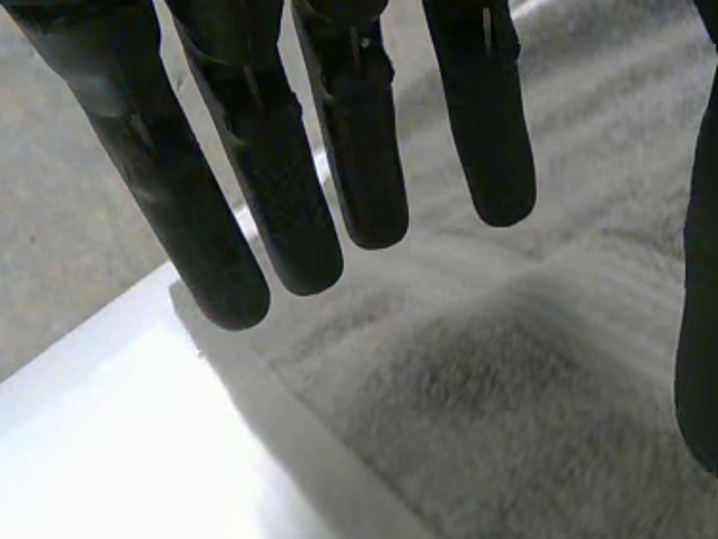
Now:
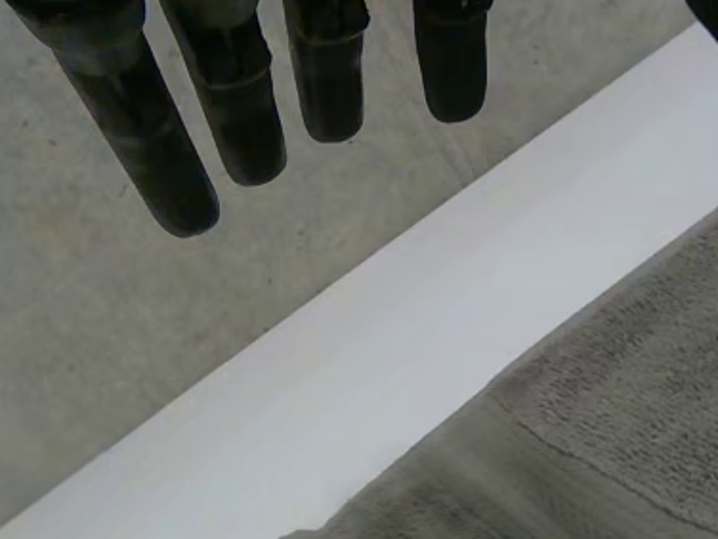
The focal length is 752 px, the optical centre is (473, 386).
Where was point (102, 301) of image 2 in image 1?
[63, 166]
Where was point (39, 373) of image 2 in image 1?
out of view
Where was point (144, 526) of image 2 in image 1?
[110, 384]
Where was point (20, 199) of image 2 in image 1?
out of view
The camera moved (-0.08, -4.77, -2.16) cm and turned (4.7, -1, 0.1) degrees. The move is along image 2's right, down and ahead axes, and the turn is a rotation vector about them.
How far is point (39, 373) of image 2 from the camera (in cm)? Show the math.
Same point in image 1: out of view, so can't triangulate
Estimated depth ≈ 56.4 cm
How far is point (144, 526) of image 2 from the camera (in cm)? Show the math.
Same point in image 1: (110, 384)
Lens distortion: small
With the camera's turn undone = (110, 384) rotated by (-4.7, 1, -0.1) degrees = (125, 446)
Parallax in y = 446 - 526 = -80 px
Pixels from centre = 446 - 386 = 60 px
Depth = (focal length · move down - pixels from centre · move ahead) / parallax = (752 · (-4.77) - 60 · (-2.16)) / (-80) = (-3587.04 - (-129.6)) / (-80) = -3457.44 / (-80) = 43.2 cm
